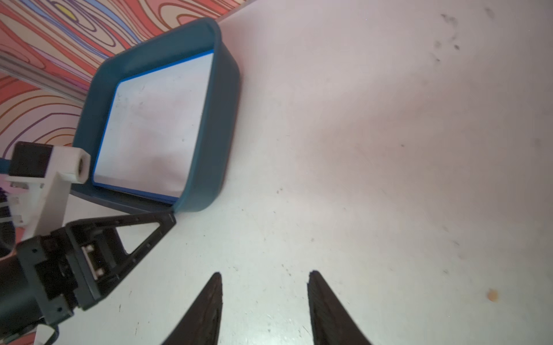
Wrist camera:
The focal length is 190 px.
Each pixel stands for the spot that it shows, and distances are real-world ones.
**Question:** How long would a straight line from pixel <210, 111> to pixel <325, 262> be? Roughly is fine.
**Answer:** 20 cm

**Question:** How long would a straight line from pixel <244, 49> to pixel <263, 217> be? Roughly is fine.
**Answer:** 25 cm

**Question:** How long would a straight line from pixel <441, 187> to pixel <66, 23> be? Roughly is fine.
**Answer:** 68 cm

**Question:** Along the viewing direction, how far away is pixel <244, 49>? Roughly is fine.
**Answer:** 31 cm

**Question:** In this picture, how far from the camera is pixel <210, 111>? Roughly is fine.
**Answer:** 22 cm

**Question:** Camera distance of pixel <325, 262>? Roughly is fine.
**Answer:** 20 cm

